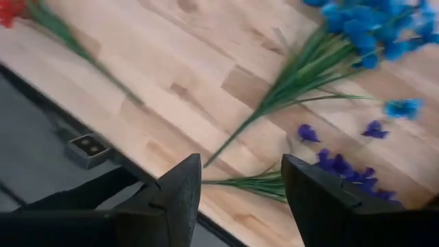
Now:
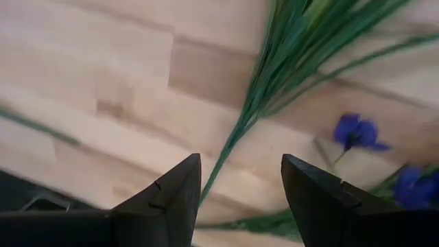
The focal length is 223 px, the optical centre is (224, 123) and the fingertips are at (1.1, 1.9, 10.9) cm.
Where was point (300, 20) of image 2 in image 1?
[295, 74]
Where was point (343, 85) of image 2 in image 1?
[305, 109]
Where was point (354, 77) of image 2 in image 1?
[310, 106]
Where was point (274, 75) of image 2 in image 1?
[277, 94]
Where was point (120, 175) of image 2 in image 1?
[159, 133]
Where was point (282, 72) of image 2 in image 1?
[280, 95]
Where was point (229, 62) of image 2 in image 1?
[257, 84]
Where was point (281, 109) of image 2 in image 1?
[274, 114]
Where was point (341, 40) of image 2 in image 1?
[308, 86]
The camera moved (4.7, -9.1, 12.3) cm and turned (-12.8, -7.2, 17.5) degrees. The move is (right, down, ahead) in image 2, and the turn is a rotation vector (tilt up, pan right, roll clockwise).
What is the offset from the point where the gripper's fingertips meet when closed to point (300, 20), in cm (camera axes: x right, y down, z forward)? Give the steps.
Match in image 1: (295, 74)
Lens distortion: small
Corrected for the turn = (295, 74) rotated by (12.8, 7.2, -17.5) degrees = (306, -12)
Parallax in y = -12 - 20 = -32 px
Pixels from centre = -12 - 123 = -135 px
Depth = (focal length × move down - pixels from centre × move ahead) / parallax = (223 × (-9.1) - (-135) × 12.3) / (-32) = (-2029.3 - (-1660.5)) / (-32) = -368.8 / (-32) = 11.5 cm
Right of the camera = (x - centre x) × depth / focal length = (300 - 224) × 11.5 / 223 = 3.9 cm
Down from the camera = (y - centre y) × depth / focal length = (20 - 123) × 11.5 / 223 = -5.3 cm
Offset = (right, down, depth) - fingertips = (3.9, -5.3, 11.5) - (1.1, 1.9, 10.9) = (2.8, -7.2, 0.6) cm
Would closing now pinch that exact spot? no
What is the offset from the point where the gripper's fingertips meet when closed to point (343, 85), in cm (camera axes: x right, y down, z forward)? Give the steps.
Match in image 1: (305, 109)
Lens distortion: small
Corrected for the turn = (305, 109) rotated by (12.8, 7.2, -17.5) degrees = (326, 24)
Parallax in y = 24 - 85 = -61 px
Pixels from centre = 24 - 123 = -99 px
Depth = (focal length × move down - pixels from centre × move ahead) / parallax = (223 × (-9.1) - (-99) × 12.3) / (-61) = (-2029.3 - (-1217.7)) / (-61) = -811.6 / (-61) = 13.3 cm
Right of the camera = (x - centre x) × depth / focal length = (343 - 224) × 13.3 / 223 = 7.1 cm
Down from the camera = (y - centre y) × depth / focal length = (85 - 123) × 13.3 / 223 = -2.3 cm
Offset = (right, down, depth) - fingertips = (7.1, -2.3, 13.3) - (1.1, 1.9, 10.9) = (6.0, -4.2, 2.4) cm
Would closing now pinch that exact spot? no
